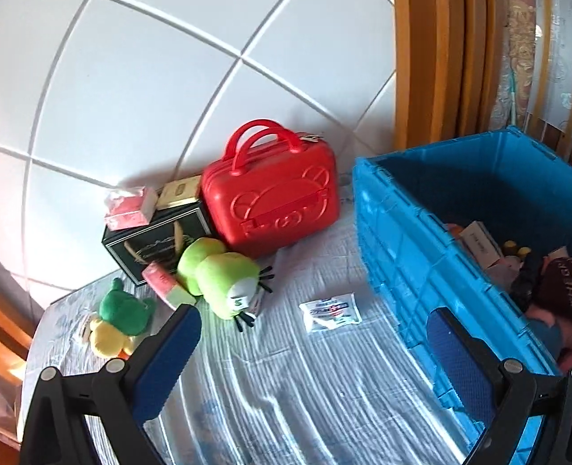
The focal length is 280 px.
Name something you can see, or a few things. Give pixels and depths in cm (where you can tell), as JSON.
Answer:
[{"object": "white packet", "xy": [332, 312], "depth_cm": 52.4}, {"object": "blue container", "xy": [406, 248], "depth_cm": 30.0}, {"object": "dark maroon cloth", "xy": [571, 289]}]

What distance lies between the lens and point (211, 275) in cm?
52.8

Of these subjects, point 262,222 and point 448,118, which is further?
point 448,118

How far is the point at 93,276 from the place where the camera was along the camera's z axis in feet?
2.367

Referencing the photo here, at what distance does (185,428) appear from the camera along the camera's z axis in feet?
1.321

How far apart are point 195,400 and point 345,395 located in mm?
288

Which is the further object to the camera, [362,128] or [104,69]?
[362,128]

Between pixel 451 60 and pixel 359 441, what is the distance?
95.9cm

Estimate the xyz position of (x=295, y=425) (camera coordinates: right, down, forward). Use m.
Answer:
(0.009, 0.335, 0.391)

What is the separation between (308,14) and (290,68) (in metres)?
0.159

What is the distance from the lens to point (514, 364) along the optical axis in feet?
0.190

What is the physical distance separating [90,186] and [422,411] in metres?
0.887

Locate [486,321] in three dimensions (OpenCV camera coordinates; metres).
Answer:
(0.179, 0.083, 0.190)

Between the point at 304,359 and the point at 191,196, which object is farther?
the point at 191,196

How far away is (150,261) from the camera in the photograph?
24.48 inches

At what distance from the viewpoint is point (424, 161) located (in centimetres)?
40.6

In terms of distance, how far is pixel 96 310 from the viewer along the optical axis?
638 millimetres

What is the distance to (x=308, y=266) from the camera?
2.103 ft
